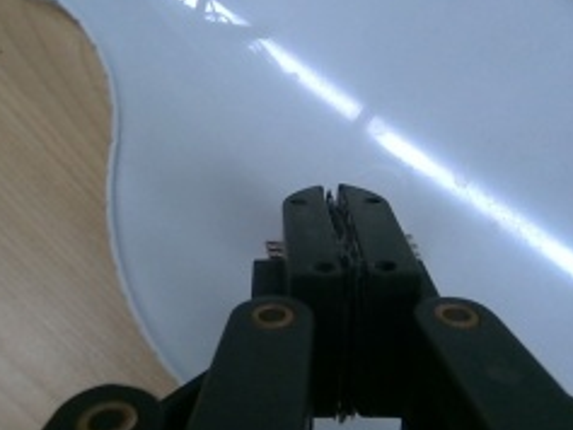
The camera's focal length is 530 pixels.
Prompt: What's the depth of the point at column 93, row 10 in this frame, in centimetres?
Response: 16.8 centimetres.

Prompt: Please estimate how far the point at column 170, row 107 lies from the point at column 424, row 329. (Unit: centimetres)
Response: 12.2 centimetres.

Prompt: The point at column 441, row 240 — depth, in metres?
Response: 0.158 metres.

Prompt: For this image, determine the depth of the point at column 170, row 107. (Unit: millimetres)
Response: 166 millimetres.

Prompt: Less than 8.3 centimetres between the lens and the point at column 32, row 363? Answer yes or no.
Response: No.

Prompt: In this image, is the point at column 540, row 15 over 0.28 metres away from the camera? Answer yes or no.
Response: No.

